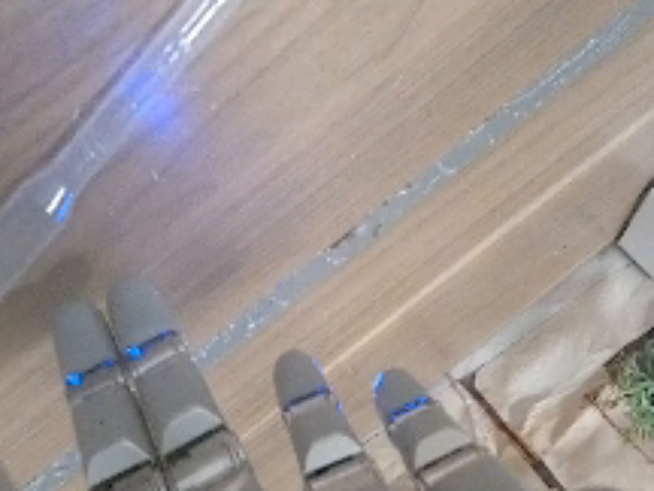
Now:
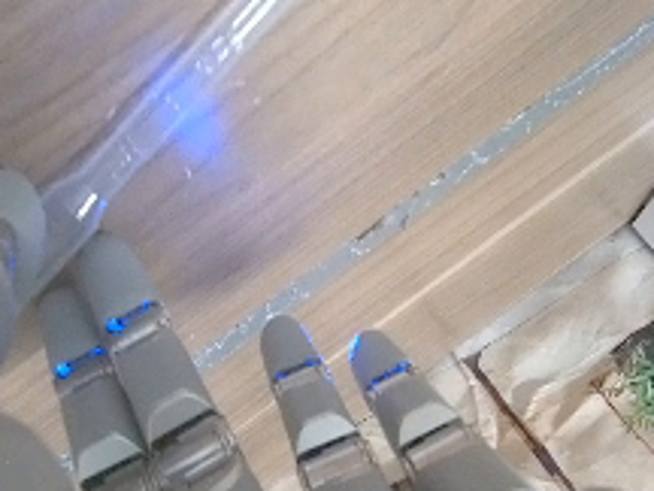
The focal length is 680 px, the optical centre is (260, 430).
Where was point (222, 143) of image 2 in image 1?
[185, 147]
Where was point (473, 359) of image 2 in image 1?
[469, 379]
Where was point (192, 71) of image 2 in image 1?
[146, 74]
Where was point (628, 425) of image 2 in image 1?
[625, 437]
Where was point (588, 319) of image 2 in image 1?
[580, 335]
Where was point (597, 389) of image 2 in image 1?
[592, 402]
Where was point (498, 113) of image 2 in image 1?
[458, 124]
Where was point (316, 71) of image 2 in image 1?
[269, 78]
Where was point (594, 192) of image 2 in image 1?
[573, 206]
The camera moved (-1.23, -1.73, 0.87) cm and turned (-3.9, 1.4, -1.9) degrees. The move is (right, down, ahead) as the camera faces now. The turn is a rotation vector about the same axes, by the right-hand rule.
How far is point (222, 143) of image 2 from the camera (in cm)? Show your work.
In image 1: (185, 147)
Lens distortion: small, but non-square pixels can throw off triangulation
Depth by eye ≈ 16.2 cm
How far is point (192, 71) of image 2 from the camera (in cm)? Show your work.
In image 1: (146, 74)
Lens distortion: small, but non-square pixels can throw off triangulation
Depth by eye ≈ 13.8 cm
